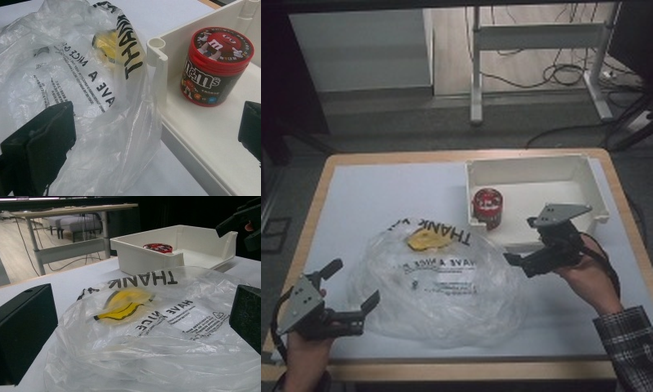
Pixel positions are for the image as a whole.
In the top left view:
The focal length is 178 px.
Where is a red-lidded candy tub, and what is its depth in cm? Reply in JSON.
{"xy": [214, 64], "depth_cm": 17.3}
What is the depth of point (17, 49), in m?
0.24
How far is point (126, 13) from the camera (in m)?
0.37
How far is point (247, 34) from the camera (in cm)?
27.0
